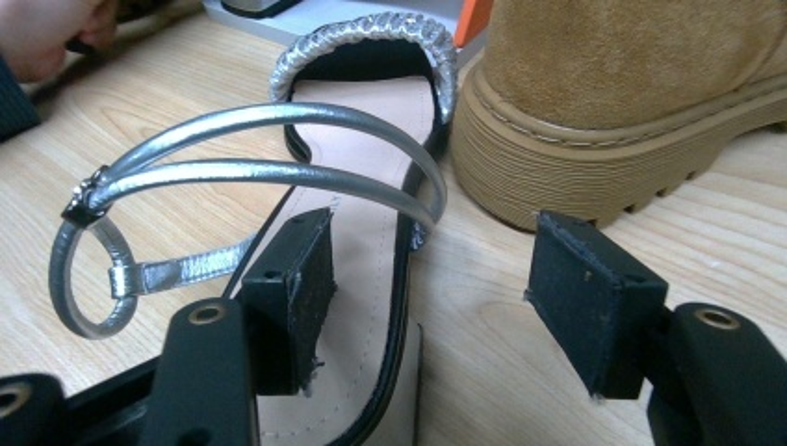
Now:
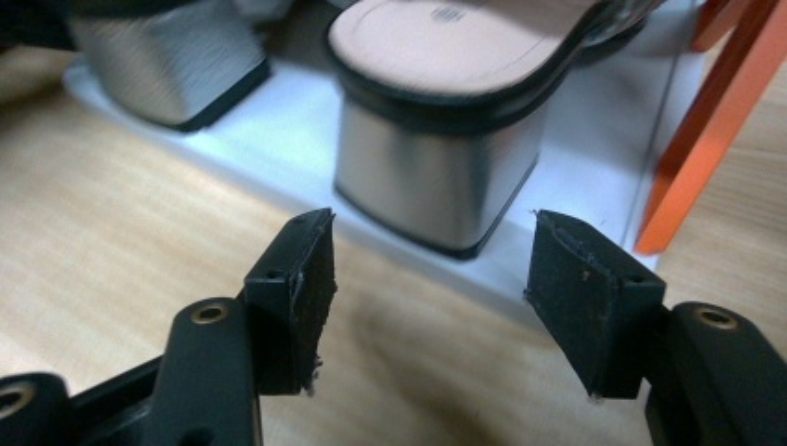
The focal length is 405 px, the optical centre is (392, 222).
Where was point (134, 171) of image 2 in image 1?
[231, 43]
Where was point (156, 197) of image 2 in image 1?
[242, 51]
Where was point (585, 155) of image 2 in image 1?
[451, 19]
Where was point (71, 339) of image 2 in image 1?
[204, 95]
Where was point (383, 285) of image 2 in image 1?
hidden
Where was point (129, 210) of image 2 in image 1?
[228, 56]
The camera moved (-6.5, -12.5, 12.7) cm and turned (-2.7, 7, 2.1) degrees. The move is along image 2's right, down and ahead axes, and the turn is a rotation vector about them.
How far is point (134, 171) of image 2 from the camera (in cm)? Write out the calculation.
Match in image 1: (231, 43)
Lens distortion: small
Corrected for the turn = (231, 43) rotated by (2.7, -7, -2.1) degrees = (158, 15)
Disparity in y = 15 − 171 = -156 px
Pixels from centre = 15 − 222 = -207 px
Depth = (focal length × move down − pixels from centre × move ahead) / disparity = (405 × (-12.5) − (-207) × 12.7) / (-156) = (-5062.5 − (-2628.9)) / (-156) = -2433.6 / (-156) = 15.6 cm
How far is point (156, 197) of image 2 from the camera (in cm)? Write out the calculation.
Match in image 1: (242, 51)
Lens distortion: small
Corrected for the turn = (242, 51) rotated by (2.7, -7, -2.1) degrees = (171, 24)
Disparity in y = 24 − 197 = -173 px
Pixels from centre = 24 − 222 = -198 px
Depth = (focal length × move down − pixels from centre × move ahead) / disparity = (405 × (-12.5) − (-198) × 12.7) / (-173) = (-5062.5 − (-2514.6)) / (-173) = -2547.9 / (-173) = 14.7 cm
